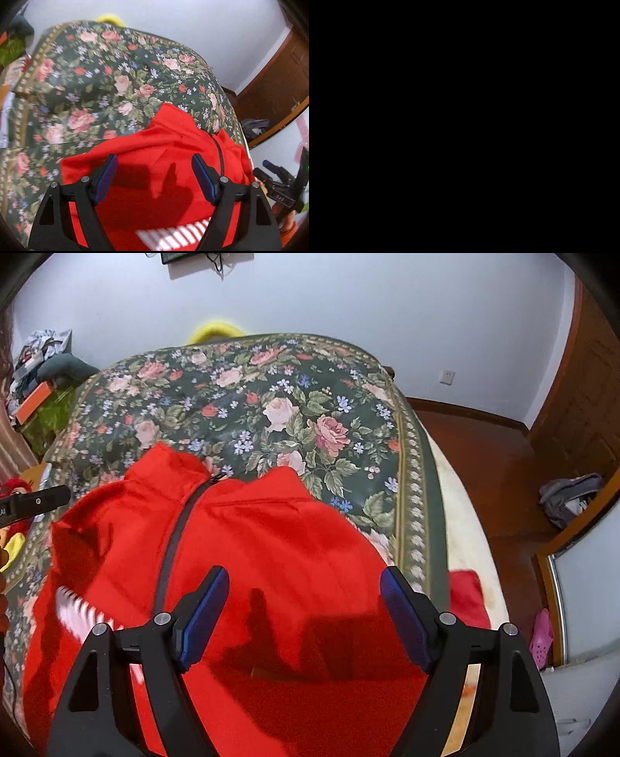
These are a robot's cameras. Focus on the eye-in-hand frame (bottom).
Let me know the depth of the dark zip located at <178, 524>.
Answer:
It's roughly 0.182 metres from the lens.
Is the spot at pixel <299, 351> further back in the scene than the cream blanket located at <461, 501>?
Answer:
yes
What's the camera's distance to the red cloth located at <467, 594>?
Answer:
It's about 0.208 metres away.
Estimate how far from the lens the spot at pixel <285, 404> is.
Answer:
It's roughly 0.288 metres from the lens.
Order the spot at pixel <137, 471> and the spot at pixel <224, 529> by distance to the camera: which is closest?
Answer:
Should be the spot at pixel <224, 529>.
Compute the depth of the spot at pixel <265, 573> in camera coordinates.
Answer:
Roughly 0.163 metres from the viewpoint.
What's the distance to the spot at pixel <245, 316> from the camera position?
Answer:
The camera is 0.815 metres from the spot at pixel <245, 316>.
